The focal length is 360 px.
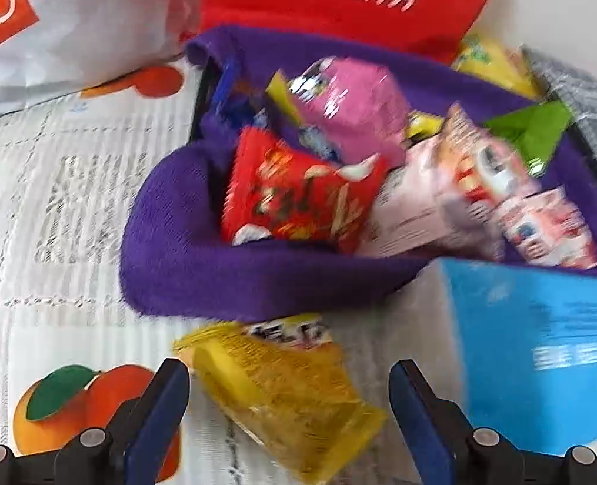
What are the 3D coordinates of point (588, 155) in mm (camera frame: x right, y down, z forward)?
(289, -94, 268)

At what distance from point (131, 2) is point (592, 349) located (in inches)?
13.33

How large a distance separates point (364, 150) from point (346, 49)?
14.0cm

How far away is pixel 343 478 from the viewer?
131 mm

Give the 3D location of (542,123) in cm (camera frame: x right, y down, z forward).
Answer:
(18.5, -9.4, 21.9)

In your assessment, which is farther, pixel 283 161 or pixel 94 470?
pixel 283 161

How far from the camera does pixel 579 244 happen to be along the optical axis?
216 mm

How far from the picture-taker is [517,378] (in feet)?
0.35

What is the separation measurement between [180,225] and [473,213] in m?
0.14

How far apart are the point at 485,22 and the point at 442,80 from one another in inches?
7.38

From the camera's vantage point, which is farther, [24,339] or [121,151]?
[121,151]

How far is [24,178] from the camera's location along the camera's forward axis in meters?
0.18

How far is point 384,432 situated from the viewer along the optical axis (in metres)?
0.14

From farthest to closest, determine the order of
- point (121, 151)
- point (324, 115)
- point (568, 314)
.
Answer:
1. point (121, 151)
2. point (324, 115)
3. point (568, 314)

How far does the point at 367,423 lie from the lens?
10.5 cm

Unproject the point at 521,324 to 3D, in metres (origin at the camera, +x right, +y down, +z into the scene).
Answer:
(0.086, 0.030, 0.118)

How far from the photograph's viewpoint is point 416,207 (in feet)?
0.53

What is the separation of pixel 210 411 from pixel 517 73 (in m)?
0.43

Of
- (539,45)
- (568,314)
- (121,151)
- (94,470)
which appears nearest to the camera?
(94,470)

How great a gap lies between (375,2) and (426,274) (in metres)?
0.22

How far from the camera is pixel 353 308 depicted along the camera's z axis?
172 millimetres

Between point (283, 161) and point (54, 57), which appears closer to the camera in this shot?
point (283, 161)

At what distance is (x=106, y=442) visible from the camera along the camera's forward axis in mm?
64
